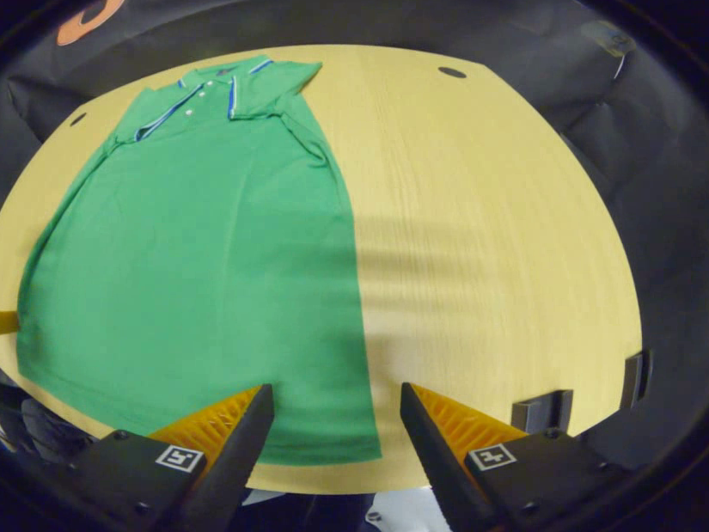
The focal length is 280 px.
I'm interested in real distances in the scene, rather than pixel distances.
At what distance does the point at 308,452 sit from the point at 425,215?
21.2 cm

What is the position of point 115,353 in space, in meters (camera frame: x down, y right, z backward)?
(0.076, -0.181, -0.140)

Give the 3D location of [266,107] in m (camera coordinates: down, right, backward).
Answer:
(-0.206, -0.095, -0.252)

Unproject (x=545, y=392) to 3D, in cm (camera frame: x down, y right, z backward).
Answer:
(11.4, 15.8, -16.0)

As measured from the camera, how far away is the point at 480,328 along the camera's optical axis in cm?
17.7

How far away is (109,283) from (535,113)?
649mm

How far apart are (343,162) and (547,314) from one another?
0.232 m

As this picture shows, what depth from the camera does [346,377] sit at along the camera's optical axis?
0.516ft

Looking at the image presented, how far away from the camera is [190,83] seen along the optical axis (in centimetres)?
30.2

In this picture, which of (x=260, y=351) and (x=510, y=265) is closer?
(x=260, y=351)

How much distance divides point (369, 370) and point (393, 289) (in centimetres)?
6.3

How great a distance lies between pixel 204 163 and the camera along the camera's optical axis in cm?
21.9

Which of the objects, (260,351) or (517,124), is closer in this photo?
(260,351)

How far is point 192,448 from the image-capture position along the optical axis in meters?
0.065

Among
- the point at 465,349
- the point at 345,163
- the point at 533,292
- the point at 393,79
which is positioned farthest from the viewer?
the point at 393,79

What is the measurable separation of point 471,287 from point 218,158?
25.5 centimetres

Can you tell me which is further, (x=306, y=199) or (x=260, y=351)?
(x=306, y=199)

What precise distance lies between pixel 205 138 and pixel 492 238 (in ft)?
0.996

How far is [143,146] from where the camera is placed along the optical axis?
230 mm

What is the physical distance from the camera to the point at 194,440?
71mm

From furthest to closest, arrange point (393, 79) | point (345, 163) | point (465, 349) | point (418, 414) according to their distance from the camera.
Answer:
point (393, 79)
point (345, 163)
point (465, 349)
point (418, 414)

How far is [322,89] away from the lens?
0.955 ft

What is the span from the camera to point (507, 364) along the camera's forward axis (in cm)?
16.8
